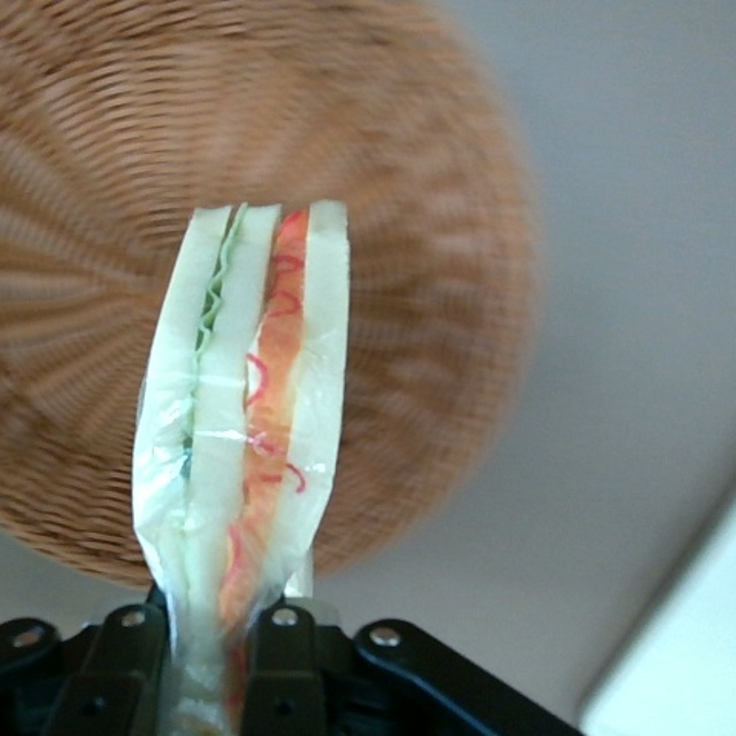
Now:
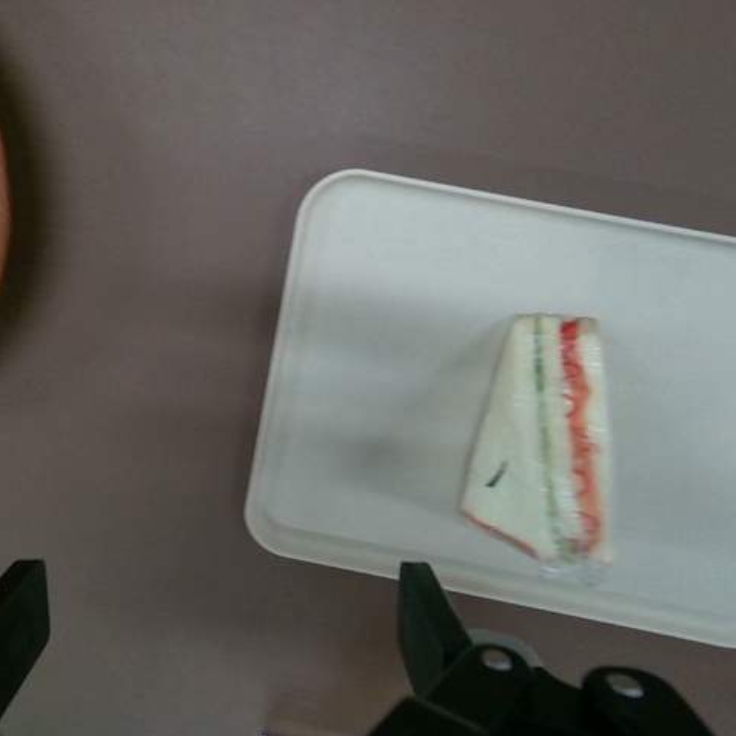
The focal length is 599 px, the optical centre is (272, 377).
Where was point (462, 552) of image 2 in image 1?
out of view
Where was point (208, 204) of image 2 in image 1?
[673, 395]
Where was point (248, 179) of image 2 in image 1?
[735, 376]
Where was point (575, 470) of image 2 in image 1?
out of view
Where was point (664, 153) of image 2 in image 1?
out of view
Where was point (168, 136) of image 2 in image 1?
[656, 312]
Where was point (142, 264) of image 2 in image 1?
[562, 446]
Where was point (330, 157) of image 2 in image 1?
out of view
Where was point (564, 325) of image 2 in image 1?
out of view
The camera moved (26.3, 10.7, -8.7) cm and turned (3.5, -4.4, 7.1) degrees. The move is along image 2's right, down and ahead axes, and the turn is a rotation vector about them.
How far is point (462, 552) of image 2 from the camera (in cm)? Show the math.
Match in image 1: out of view, so can't triangulate
Depth by eye: about 42.1 cm
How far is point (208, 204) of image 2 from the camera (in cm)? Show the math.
Match in image 1: (673, 395)
Lens distortion: small
With the camera's turn undone = (673, 395) rotated by (-3.5, 4.4, -7.1) degrees = (745, 378)
Disparity in x = 745 - 208 = 537 px
Pixels from centre = 745 - 272 = 473 px
Depth = (focal length * move right - pixels from centre * move ahead) / disparity = (599 * 26.3 - 473 * (-8.7)) / 537 = (15753.7 - (-4115.1)) / 537 = 19868.8 / 537 = 37.0 cm
